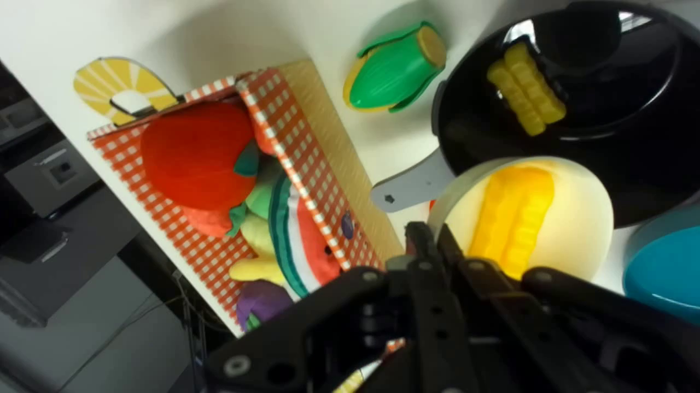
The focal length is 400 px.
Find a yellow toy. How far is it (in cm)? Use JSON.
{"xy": [511, 218], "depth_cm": 18.2}
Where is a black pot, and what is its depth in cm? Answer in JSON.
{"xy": [607, 139], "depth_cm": 24.1}
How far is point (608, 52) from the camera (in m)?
0.221
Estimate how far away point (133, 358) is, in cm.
226.0
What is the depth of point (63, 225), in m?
1.603
